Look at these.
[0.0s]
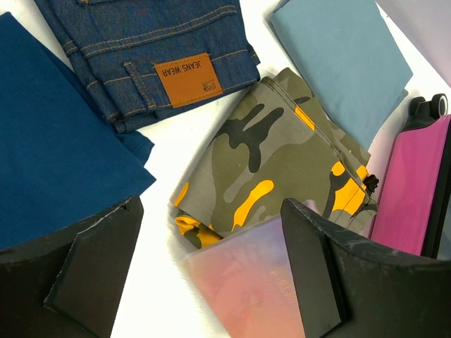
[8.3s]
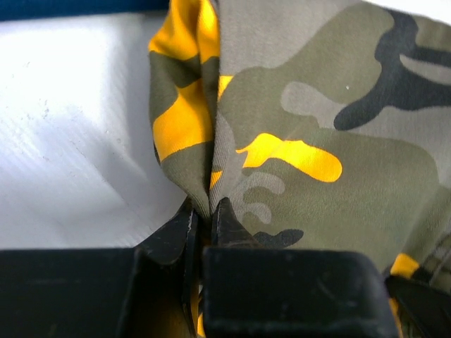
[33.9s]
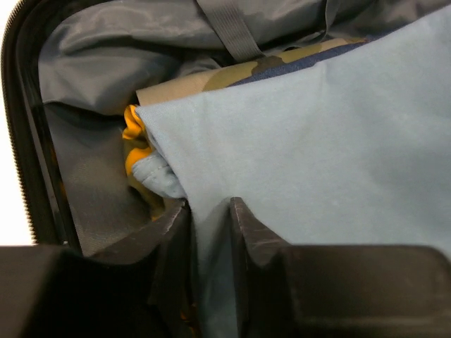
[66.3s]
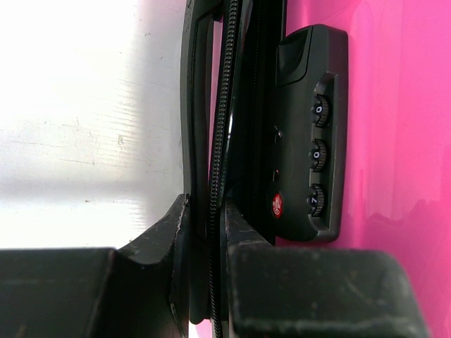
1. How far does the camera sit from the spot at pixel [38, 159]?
189mm.
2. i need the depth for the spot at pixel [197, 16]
133mm.
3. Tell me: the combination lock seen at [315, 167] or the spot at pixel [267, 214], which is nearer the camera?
The combination lock seen at [315, 167].
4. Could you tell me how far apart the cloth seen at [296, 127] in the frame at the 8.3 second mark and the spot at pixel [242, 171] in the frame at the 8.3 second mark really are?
40mm.
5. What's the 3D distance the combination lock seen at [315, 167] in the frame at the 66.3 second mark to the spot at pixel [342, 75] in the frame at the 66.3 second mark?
36mm.
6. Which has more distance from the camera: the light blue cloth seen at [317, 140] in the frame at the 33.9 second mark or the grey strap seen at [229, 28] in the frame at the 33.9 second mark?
The grey strap.
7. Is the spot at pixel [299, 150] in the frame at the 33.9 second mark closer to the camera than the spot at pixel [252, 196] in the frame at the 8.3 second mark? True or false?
False.
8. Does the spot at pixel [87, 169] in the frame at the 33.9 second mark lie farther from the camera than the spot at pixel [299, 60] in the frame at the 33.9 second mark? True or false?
False.
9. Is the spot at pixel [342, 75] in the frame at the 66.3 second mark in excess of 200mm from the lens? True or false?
False.
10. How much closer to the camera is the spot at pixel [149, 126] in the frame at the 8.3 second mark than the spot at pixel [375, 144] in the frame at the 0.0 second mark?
373mm.
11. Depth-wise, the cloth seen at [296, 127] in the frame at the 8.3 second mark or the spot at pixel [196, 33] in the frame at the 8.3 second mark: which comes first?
The spot at pixel [196, 33] in the frame at the 8.3 second mark.
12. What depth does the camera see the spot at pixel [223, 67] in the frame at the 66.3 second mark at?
121mm.
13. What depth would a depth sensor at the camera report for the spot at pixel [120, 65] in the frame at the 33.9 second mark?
199mm.
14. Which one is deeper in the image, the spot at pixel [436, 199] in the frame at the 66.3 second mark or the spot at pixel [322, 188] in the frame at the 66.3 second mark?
The spot at pixel [322, 188] in the frame at the 66.3 second mark.
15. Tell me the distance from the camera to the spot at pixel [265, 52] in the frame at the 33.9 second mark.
252mm.
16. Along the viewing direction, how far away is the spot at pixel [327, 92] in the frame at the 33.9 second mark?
188mm.
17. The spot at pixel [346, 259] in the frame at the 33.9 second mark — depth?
33mm.
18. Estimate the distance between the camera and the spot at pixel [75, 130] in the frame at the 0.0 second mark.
277mm.
